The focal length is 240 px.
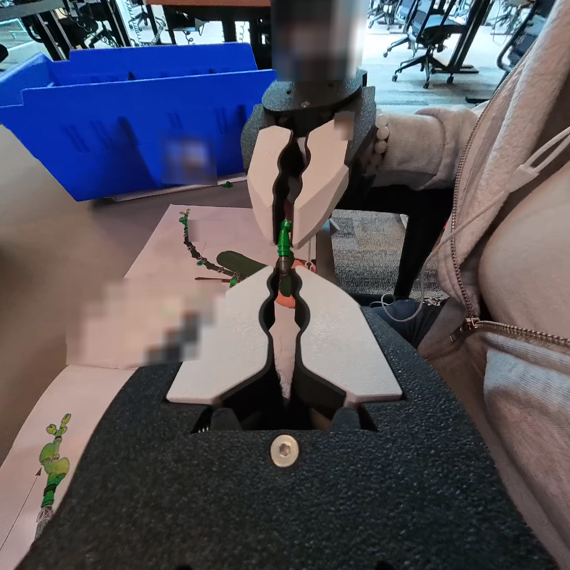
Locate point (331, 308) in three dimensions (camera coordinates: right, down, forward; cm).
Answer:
(1.8, 0.9, 9.4)

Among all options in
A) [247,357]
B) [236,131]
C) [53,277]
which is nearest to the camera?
[247,357]

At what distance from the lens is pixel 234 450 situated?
1.96 inches

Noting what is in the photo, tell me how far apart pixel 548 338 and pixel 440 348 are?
0.106 metres

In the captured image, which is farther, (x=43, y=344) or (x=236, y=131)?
(x=236, y=131)

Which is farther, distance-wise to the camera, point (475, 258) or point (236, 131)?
point (236, 131)

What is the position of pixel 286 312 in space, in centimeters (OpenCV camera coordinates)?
(0.1, 2.3, 19.9)

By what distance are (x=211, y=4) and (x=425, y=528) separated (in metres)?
1.803

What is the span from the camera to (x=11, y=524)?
12.3 centimetres

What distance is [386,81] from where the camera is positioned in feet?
9.072

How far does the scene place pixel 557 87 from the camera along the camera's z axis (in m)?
0.141

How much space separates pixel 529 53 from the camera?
167 mm

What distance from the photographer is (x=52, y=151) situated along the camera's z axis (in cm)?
22.8

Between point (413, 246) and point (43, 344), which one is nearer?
point (43, 344)

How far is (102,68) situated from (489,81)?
404.6cm

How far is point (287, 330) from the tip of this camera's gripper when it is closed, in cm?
6.3

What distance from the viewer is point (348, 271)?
1128 millimetres

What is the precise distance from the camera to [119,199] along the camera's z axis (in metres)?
0.291

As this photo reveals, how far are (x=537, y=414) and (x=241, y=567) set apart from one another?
0.523ft

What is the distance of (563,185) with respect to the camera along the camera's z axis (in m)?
0.143

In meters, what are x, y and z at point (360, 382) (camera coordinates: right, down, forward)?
(0.021, 0.027, 0.067)

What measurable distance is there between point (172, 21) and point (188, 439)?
6.775 ft

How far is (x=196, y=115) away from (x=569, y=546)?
0.409 metres

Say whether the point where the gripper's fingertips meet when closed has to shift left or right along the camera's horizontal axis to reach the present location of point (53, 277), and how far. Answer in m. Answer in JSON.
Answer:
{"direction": "left", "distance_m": 0.215}

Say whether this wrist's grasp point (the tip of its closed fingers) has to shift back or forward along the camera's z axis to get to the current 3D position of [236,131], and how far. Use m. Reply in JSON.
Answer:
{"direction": "forward", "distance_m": 0.125}

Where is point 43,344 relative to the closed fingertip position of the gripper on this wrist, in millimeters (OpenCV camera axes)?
(-184, 54, 38)

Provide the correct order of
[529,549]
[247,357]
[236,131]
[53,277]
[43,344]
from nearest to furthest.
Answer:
[529,549] < [247,357] < [43,344] < [53,277] < [236,131]
